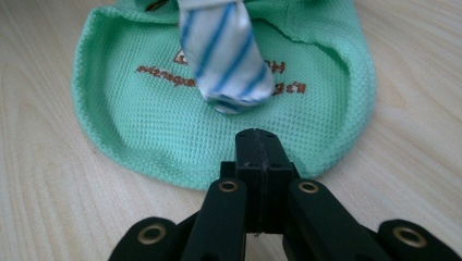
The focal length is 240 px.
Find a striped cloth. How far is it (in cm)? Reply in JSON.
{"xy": [231, 73], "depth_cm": 11.7}
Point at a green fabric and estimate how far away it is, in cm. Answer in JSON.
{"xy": [149, 122], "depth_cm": 13.0}
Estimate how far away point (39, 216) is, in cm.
11.7
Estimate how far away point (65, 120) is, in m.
0.140
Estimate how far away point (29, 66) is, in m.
0.163
